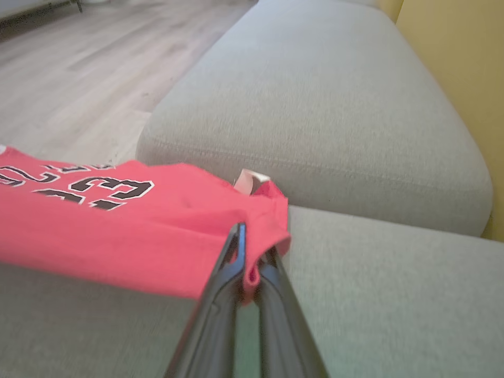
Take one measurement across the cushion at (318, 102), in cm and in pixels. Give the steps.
Real span ≈ 50.0 cm
Edge pixels: (181, 79), (466, 128)
Apparent span = √((466 - 181)² + (128 - 79)²) = 289 px
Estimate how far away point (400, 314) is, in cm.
17.8
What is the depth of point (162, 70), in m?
1.37
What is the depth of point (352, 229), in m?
0.24
